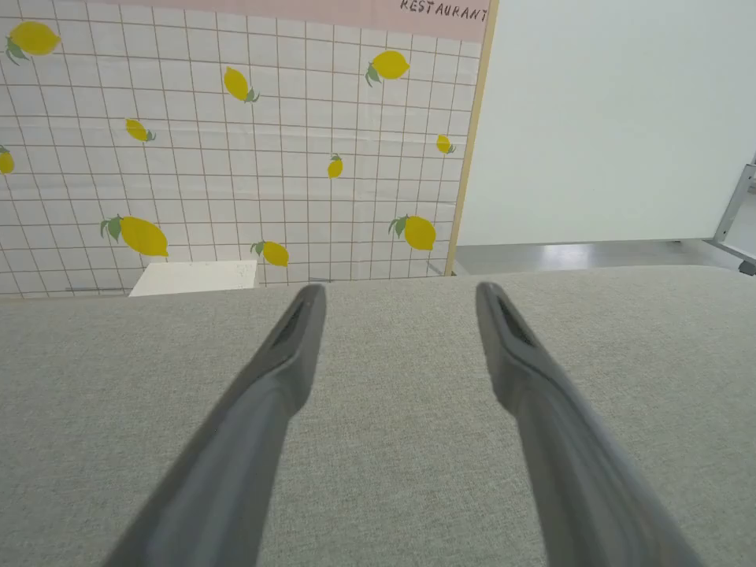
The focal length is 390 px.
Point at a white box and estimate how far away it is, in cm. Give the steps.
Pixel: (191, 277)
Edge pixels: (138, 280), (256, 271)
Size in pixels = √((256 − 138)² + (280 − 271)²) = 118 px
Actual size ≈ 23.3 cm
Distance = focal length × actual size ÷ size in pixels = 390 × 23.3 ÷ 118 = 77.0 cm
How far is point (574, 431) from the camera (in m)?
0.08
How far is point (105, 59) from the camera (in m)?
0.64
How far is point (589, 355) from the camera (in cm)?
31.4
